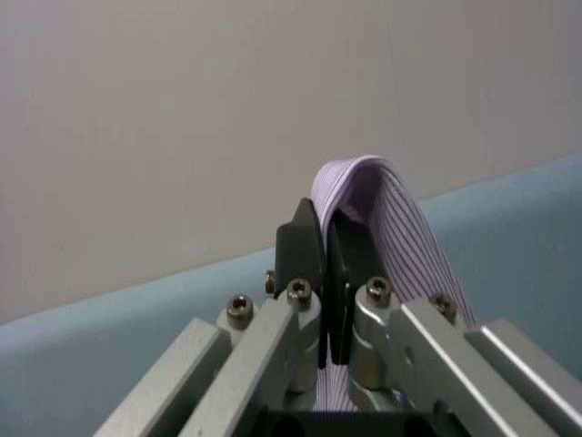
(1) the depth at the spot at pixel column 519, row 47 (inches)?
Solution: 22.0 in
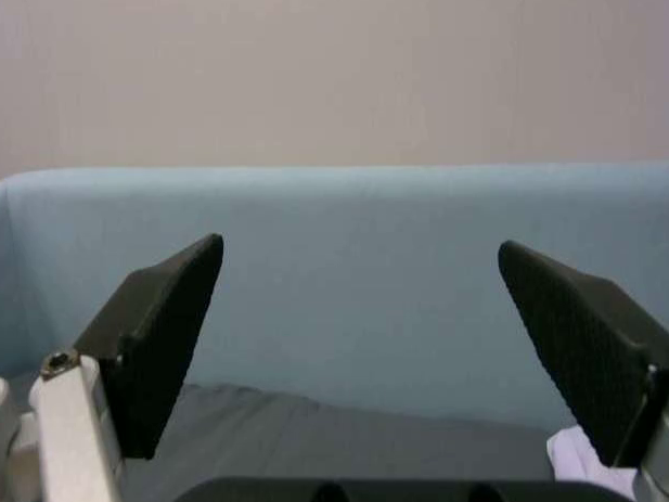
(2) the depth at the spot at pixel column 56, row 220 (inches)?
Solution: 33.5 in
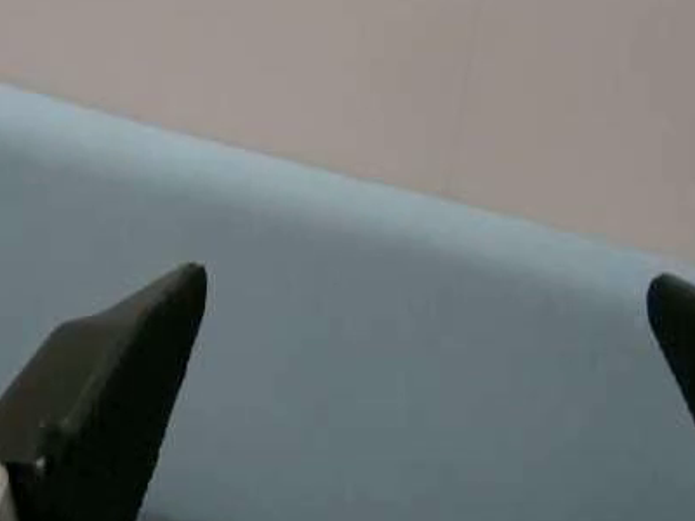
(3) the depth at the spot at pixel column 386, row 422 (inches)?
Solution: 28.8 in
